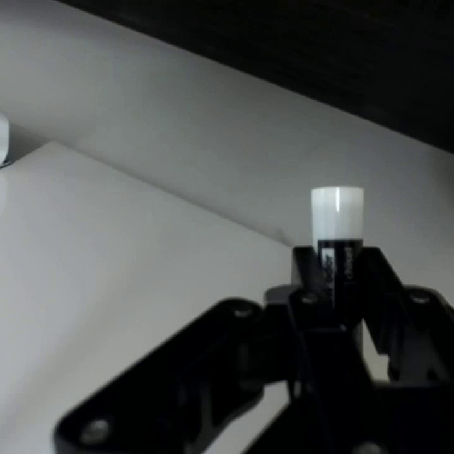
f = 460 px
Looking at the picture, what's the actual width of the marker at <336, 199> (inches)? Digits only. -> 0.6
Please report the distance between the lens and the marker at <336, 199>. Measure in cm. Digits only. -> 15.6
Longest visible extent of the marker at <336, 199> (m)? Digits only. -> 0.041
